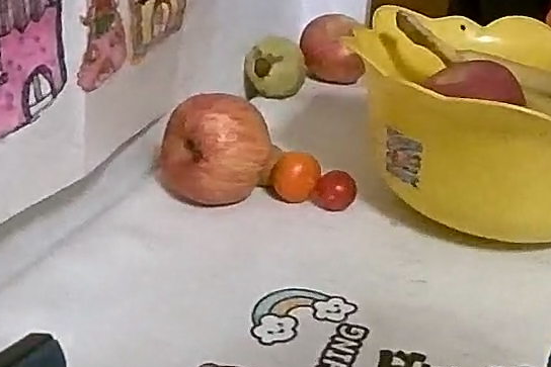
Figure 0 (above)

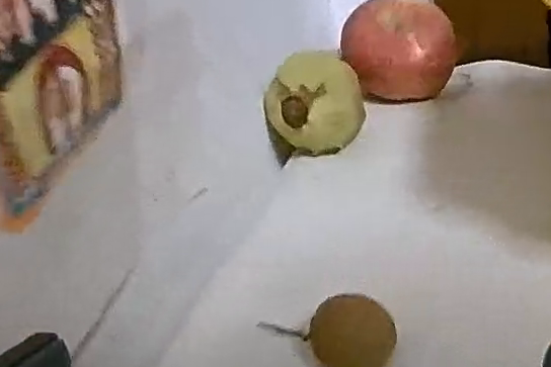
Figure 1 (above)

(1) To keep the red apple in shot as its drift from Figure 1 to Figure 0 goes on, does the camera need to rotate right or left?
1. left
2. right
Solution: 1
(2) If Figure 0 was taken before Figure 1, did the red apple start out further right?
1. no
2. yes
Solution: 1
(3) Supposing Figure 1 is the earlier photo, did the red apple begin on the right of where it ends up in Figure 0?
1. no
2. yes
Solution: 2
